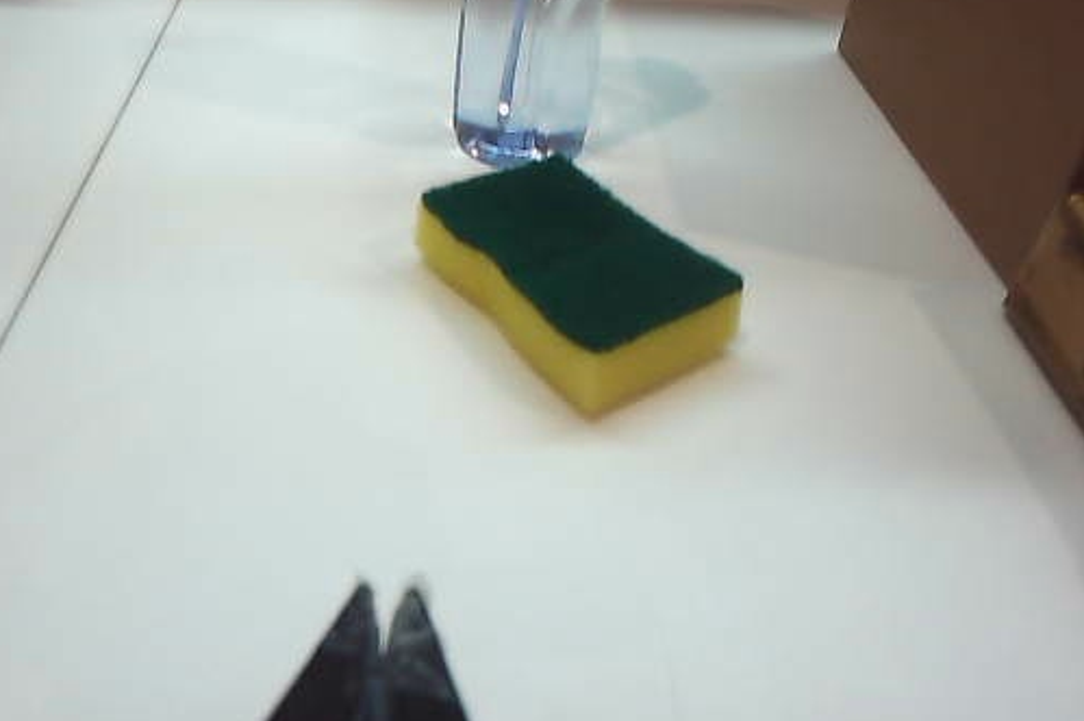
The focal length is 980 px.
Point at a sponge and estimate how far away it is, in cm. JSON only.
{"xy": [609, 305], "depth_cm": 32.2}
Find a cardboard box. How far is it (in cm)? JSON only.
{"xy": [1082, 298], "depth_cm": 33.3}
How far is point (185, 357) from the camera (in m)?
0.330
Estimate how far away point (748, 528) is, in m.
0.287
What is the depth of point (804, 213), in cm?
42.9
